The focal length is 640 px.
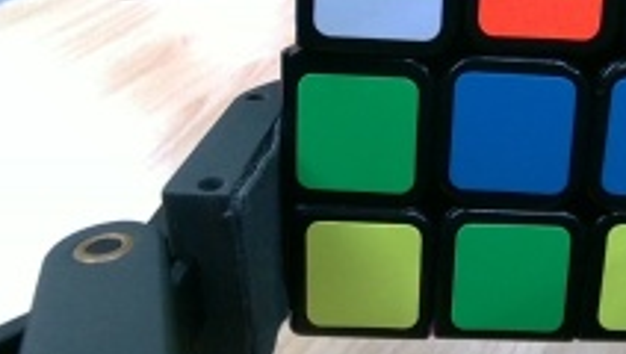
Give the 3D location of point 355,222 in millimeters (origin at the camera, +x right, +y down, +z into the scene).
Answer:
(6, 6, 89)

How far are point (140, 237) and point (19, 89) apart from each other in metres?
0.35

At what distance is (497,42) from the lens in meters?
0.08

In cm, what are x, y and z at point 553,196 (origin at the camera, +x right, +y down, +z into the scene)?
(3.2, 0.3, 8.3)

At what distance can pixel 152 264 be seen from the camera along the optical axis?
0.238 ft

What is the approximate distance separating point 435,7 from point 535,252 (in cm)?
3.5

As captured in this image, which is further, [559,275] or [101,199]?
[101,199]

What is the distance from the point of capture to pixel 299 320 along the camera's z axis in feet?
0.31

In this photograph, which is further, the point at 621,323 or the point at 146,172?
the point at 146,172

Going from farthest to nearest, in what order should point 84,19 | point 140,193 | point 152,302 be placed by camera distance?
point 84,19 → point 140,193 → point 152,302

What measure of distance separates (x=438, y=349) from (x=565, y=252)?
0.12 m

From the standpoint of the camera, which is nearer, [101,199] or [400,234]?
[400,234]

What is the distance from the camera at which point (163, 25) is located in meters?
0.42

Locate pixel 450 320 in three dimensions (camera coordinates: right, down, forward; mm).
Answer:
(19, 20, 90)

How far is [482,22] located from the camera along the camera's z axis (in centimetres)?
7.9

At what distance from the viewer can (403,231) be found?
87 millimetres

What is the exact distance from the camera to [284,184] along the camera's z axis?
3.55 inches

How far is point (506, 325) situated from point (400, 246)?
1.9cm

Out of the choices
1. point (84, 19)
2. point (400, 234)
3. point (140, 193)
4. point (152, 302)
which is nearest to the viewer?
point (152, 302)

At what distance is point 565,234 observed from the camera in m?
0.08

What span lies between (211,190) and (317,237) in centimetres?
1.8

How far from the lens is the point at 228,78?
1.154 feet
